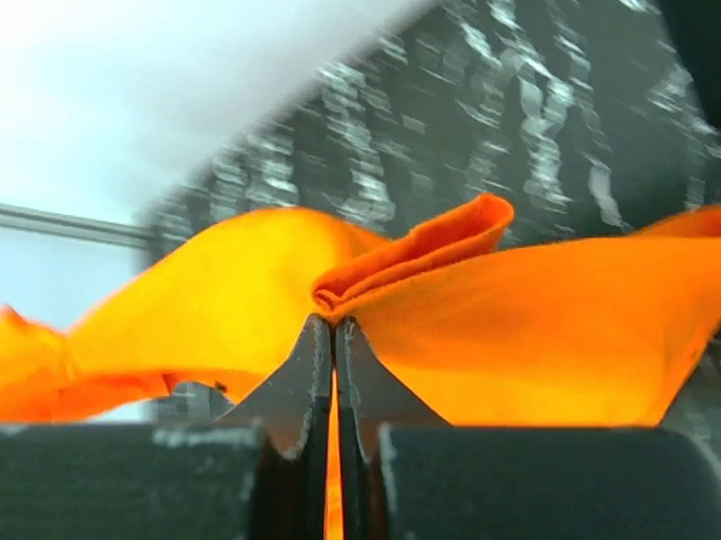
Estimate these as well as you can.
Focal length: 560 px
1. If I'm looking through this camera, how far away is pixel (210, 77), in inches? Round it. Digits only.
26
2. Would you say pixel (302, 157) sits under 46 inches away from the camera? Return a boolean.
True
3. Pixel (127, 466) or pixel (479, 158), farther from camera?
pixel (479, 158)
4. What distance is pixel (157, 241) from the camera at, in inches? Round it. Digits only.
38
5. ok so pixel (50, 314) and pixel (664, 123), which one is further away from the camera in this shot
pixel (50, 314)
